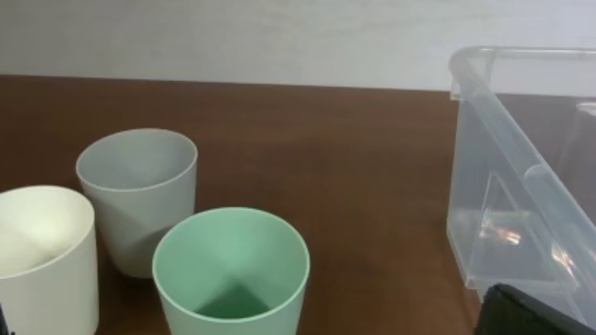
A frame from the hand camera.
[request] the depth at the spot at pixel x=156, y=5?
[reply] Approx. 58.8cm.
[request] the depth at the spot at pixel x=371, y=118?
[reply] Approx. 55.8cm.
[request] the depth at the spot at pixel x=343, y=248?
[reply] Approx. 37.4cm.
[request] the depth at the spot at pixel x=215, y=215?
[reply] Approx. 27.0cm.
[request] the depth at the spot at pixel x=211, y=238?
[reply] Approx. 27.5cm.
